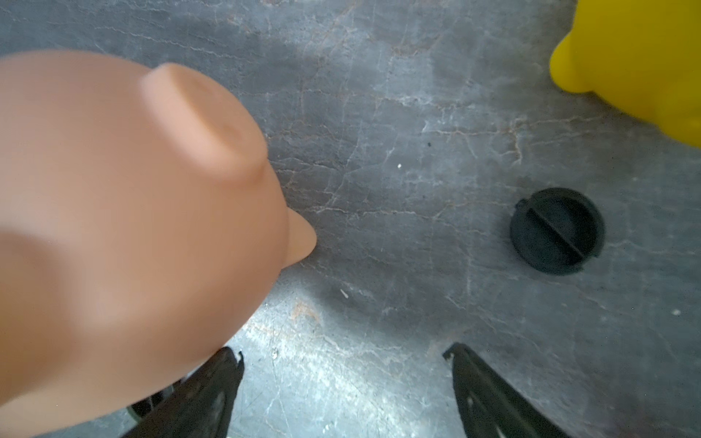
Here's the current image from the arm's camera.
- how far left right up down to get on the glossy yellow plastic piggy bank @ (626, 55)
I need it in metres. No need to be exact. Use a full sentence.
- Centering the claw on the glossy yellow plastic piggy bank @ (626, 55) means moving it 0.09 metres right and 0.10 metres up.
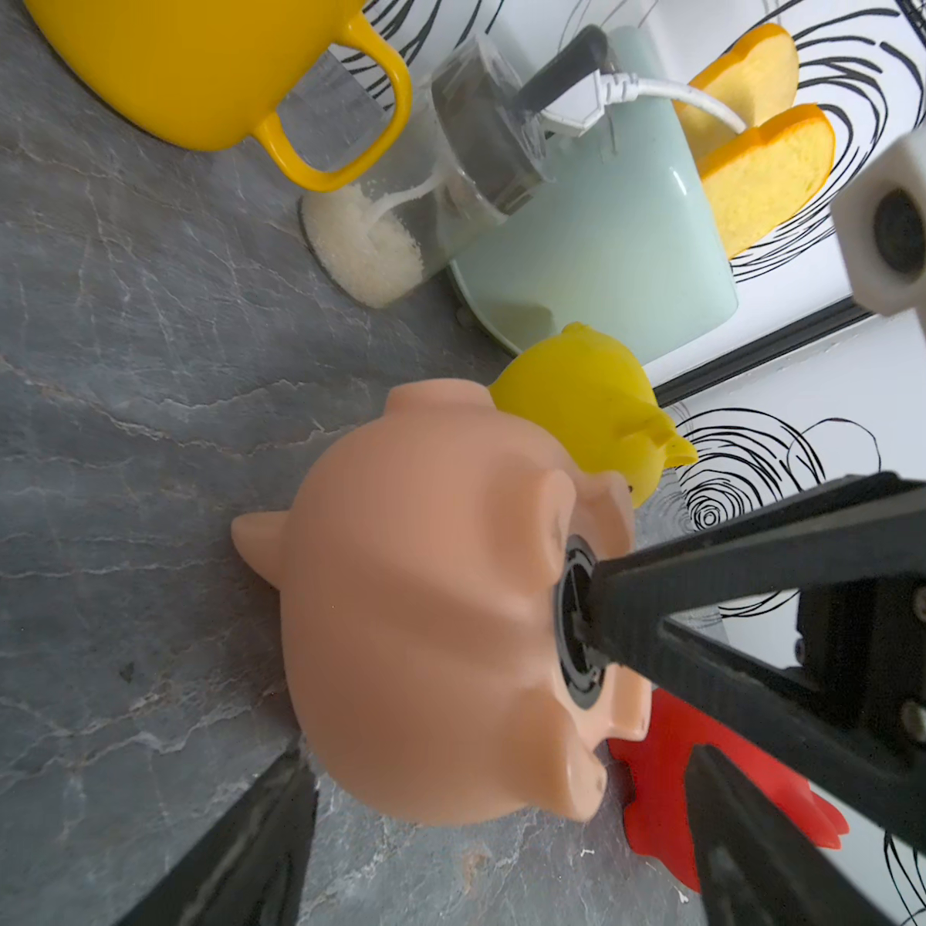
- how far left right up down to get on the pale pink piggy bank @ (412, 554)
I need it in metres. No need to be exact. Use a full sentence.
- Centering the claw on the pale pink piggy bank @ (412, 554) means moving it 0.02 metres left and 0.02 metres up.
